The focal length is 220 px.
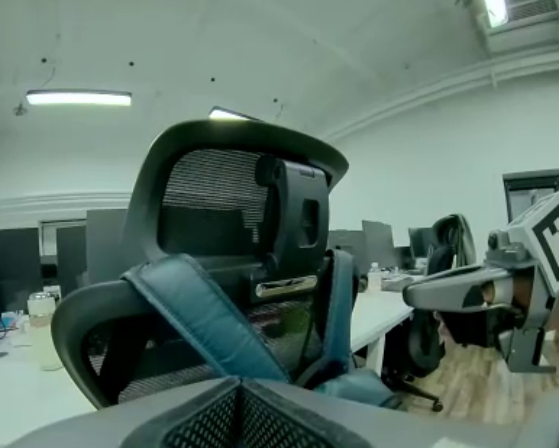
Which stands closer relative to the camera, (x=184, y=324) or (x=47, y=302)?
(x=184, y=324)

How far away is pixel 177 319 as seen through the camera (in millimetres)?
162

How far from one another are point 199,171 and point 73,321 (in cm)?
19.6

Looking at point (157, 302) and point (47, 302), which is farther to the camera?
point (47, 302)

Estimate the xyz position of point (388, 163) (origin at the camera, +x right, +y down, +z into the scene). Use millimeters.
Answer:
(1462, -844, 2928)

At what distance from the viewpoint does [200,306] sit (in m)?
0.18

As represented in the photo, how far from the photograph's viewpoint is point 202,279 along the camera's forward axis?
0.615 feet

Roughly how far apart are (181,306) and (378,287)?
1.25 metres

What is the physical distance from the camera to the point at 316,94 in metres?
3.12

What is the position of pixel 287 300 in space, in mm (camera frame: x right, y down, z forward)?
(12, 91, 252)

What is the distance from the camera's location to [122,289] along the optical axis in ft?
0.52

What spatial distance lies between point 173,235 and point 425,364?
1372 mm

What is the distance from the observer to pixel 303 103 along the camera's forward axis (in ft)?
10.74

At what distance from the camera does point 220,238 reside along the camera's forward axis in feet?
0.80

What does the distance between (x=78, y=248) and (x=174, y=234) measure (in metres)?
0.86

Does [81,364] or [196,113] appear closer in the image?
[81,364]

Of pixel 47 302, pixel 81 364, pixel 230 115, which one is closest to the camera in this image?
pixel 81 364

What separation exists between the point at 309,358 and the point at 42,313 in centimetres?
61.0

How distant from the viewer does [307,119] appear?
11.946 feet

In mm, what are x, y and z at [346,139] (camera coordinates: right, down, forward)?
(1023, -1279, 3357)

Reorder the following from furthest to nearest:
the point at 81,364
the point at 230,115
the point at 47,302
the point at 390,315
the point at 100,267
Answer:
1. the point at 230,115
2. the point at 390,315
3. the point at 100,267
4. the point at 47,302
5. the point at 81,364

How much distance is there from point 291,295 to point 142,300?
0.17 m

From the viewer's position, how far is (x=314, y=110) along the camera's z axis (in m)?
3.44
